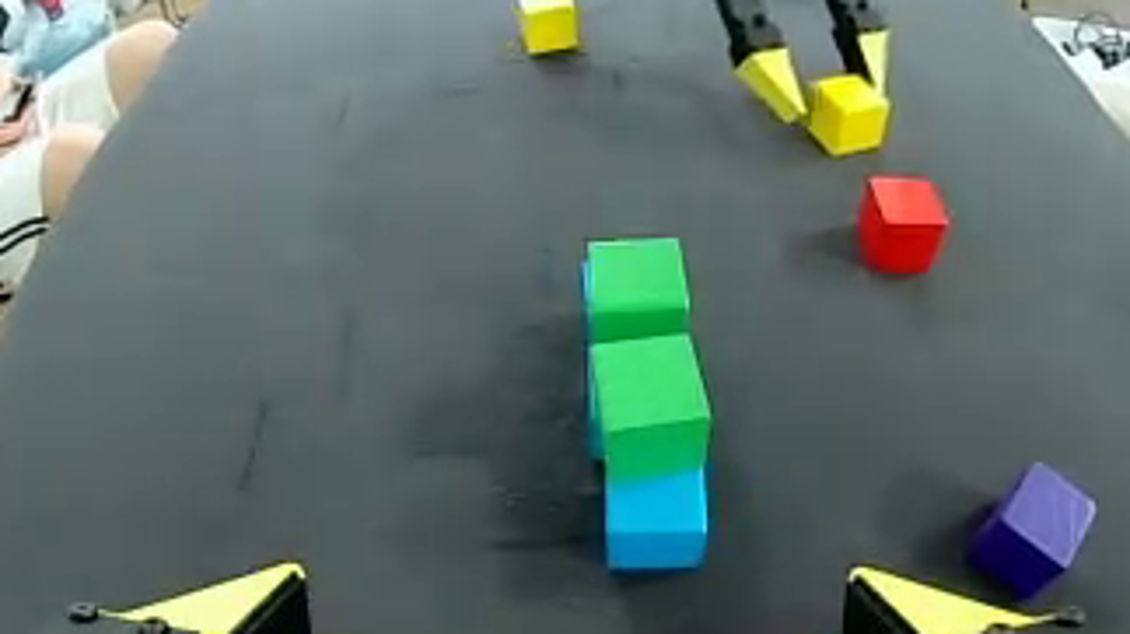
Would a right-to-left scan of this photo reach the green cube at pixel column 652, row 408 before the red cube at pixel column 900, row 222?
no

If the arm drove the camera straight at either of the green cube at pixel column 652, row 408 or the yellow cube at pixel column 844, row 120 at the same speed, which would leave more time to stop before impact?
the yellow cube

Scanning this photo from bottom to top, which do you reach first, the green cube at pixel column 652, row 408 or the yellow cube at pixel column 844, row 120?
the green cube

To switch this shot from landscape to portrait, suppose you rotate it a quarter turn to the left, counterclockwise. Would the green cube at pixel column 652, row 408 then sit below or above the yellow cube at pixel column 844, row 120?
below

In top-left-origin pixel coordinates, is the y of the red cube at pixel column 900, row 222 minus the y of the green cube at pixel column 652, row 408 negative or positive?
negative

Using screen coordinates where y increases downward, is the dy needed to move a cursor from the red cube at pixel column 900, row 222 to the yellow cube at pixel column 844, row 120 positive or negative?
negative

